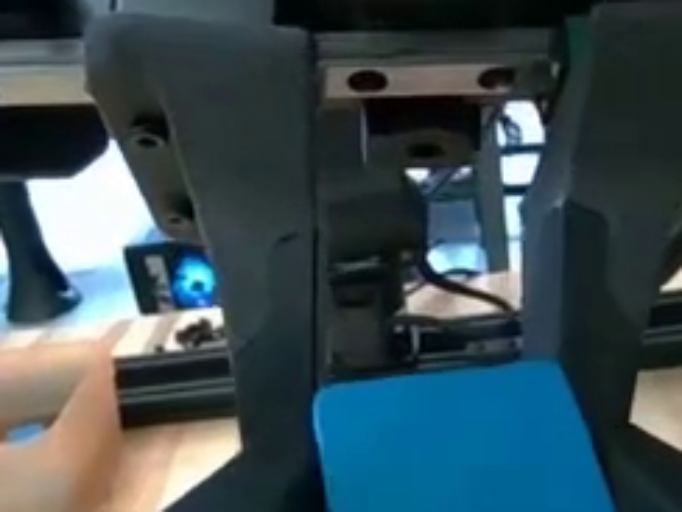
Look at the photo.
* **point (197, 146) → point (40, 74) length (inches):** 1.5
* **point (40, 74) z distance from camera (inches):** 5.6
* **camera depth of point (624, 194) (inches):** 4.7
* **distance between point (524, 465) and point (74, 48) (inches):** 3.7
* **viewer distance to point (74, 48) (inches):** 5.5
